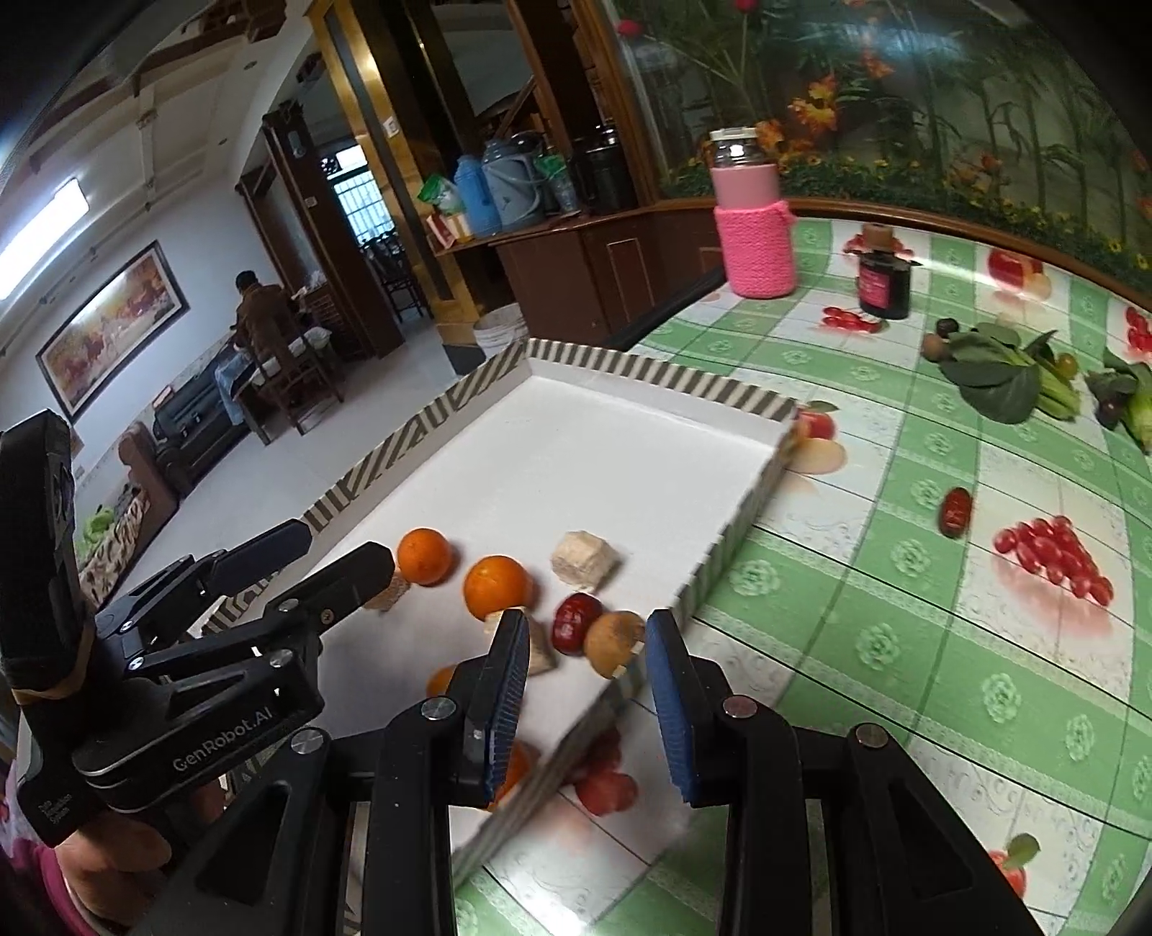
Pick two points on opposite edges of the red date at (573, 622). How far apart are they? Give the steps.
Actual span ≈ 2.7 cm
Edge pixels: (559, 652), (587, 595)
Span in pixels = √((587 − 559)² + (652 − 595)²) = 64 px
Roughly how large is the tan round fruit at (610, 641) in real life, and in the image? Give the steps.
Actual span ≈ 2.6 cm
Edge pixels: (594, 670), (629, 612)
Span in pixels = √((629 − 594)² + (670 − 612)²) = 68 px
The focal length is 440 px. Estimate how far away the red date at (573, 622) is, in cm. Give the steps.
Distance = focal length × actual span / span in pixels = 440 × 2.7 / 64 = 18.6 cm
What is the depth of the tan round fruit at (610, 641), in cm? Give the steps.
Distance = focal length × actual span / span in pixels = 440 × 2.6 / 68 = 16.8 cm
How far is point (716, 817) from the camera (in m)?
0.126
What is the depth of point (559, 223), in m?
1.259
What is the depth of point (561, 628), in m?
0.182
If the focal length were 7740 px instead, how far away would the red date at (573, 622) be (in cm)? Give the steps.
Distance = focal length × actual span / span in pixels = 7740 × 2.7 / 64 = 326.5 cm
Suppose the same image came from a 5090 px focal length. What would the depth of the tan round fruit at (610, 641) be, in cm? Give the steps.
Distance = focal length × actual span / span in pixels = 5090 × 2.6 / 68 = 194.6 cm
